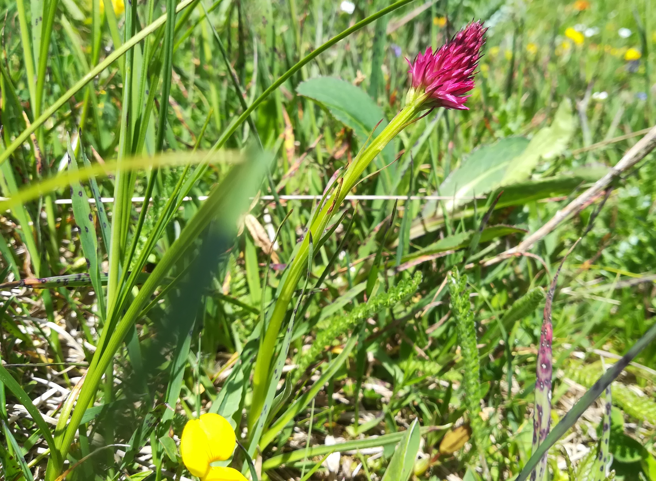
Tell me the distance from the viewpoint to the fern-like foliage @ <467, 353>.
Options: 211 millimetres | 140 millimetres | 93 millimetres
211 millimetres

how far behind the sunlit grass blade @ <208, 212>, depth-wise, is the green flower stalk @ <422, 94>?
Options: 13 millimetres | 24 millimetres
24 millimetres

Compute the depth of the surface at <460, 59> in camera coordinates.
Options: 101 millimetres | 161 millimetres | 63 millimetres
161 millimetres

